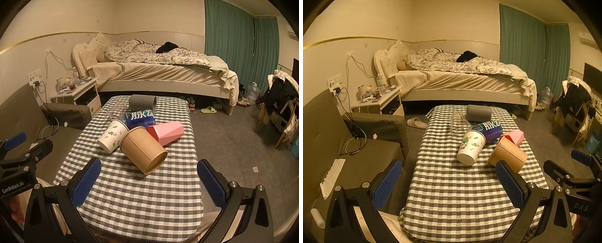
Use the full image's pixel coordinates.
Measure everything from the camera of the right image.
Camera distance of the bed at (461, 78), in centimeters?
122
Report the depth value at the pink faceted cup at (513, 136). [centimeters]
32
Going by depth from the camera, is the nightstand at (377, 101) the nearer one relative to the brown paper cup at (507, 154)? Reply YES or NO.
NO
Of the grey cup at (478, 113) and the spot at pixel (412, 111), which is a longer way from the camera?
spot at pixel (412, 111)
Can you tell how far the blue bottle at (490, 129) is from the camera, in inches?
14
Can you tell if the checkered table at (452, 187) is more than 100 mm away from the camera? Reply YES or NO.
YES
